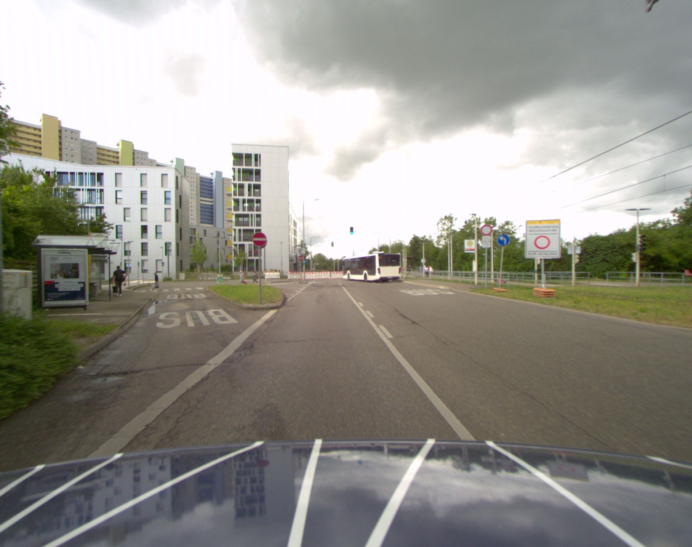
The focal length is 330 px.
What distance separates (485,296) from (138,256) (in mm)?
53765

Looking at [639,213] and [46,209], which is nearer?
[46,209]

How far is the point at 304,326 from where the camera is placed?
9465 millimetres

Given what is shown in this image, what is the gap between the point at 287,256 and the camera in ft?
205

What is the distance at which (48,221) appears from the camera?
14.6 meters

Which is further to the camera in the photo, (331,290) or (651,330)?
(331,290)

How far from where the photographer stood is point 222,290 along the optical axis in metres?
22.7

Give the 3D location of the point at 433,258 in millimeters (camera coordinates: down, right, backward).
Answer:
(-3430, 18715, -75274)

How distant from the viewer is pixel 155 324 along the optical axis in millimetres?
10142

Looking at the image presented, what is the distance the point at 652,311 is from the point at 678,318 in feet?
5.36

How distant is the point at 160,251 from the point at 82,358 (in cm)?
5313

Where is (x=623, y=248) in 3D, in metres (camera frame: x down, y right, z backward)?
(-2.63, 28.61, -37.40)

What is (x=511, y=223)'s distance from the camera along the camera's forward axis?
5923 cm

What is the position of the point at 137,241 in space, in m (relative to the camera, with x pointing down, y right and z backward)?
(-5.21, -34.09, -51.32)

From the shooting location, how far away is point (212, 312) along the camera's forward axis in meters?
13.0

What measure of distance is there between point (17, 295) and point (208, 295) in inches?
630

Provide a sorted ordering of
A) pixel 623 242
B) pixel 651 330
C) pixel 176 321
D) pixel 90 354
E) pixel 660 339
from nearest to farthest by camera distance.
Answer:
pixel 90 354 → pixel 660 339 → pixel 651 330 → pixel 176 321 → pixel 623 242

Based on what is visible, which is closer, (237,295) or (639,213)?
(237,295)

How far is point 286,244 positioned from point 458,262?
3202 cm

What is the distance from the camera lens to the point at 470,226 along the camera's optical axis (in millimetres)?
57570

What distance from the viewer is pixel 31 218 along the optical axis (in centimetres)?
1243

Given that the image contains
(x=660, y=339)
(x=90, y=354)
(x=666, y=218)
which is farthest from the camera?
(x=666, y=218)

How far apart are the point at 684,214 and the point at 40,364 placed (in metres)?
70.0
